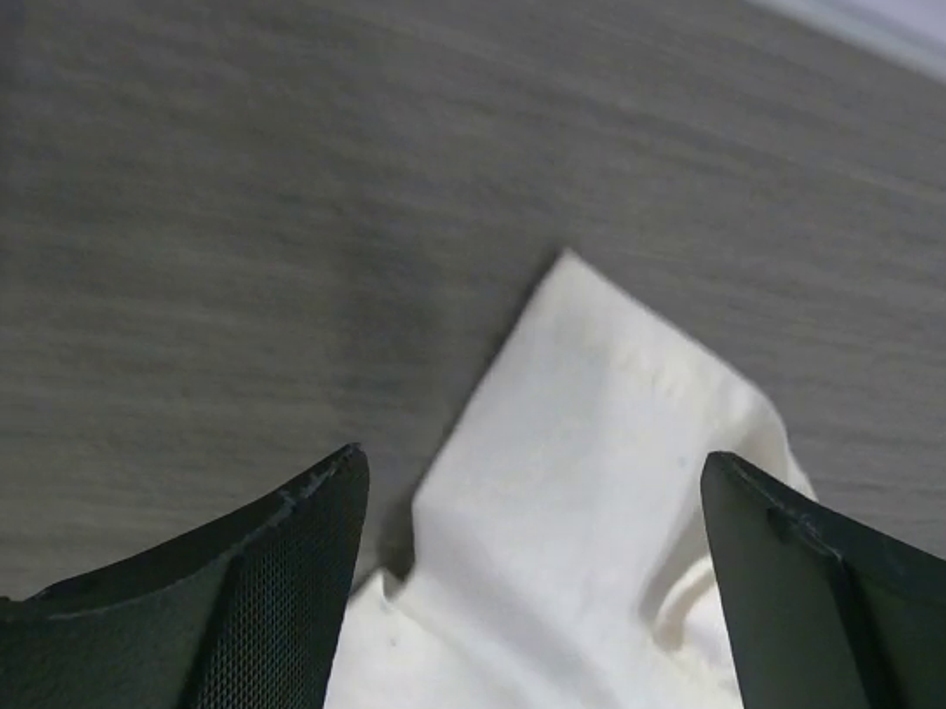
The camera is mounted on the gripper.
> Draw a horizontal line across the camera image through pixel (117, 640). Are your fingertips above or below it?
Above
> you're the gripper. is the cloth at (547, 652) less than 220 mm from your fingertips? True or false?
True
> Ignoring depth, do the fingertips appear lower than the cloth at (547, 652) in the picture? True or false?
False
